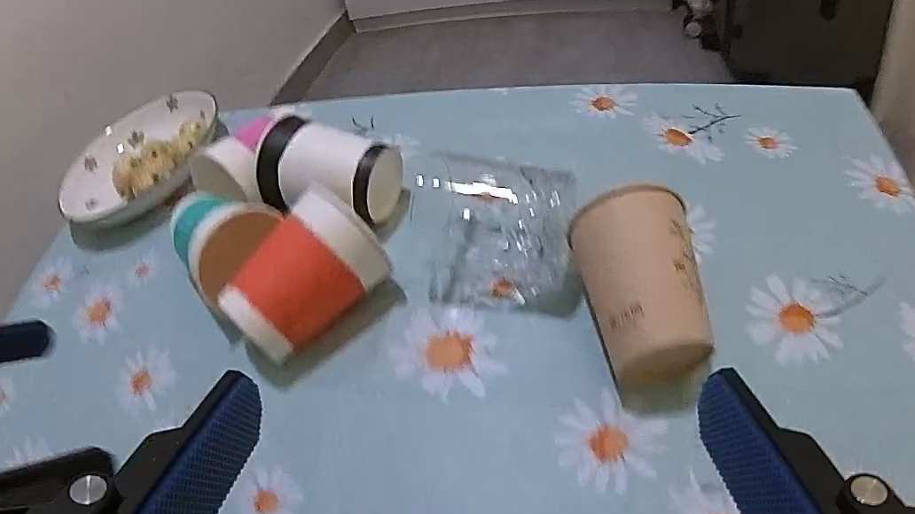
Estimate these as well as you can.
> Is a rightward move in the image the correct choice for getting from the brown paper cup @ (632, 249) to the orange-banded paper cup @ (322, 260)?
no
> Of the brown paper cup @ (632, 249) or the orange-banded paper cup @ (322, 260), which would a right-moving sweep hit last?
the brown paper cup
